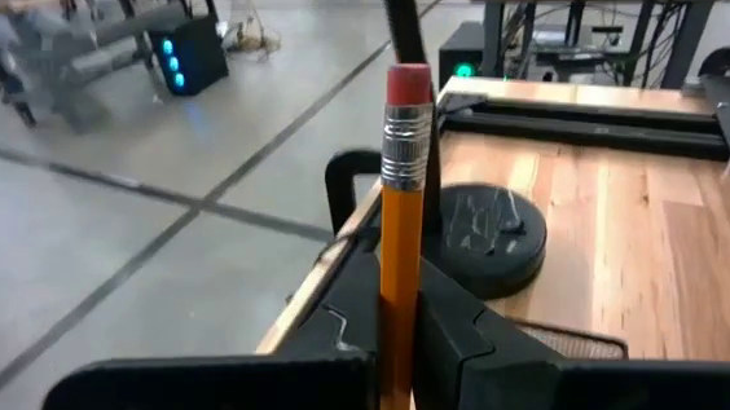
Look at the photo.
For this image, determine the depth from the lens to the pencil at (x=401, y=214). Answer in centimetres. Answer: 7.7
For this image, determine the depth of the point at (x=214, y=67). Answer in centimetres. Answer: 331.5
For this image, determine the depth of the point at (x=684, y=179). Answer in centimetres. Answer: 43.2
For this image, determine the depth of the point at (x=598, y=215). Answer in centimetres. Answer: 40.3
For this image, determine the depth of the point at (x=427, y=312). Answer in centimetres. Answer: 7.5
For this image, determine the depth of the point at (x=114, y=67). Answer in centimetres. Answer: 311.3
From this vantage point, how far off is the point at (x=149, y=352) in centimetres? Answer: 138.2
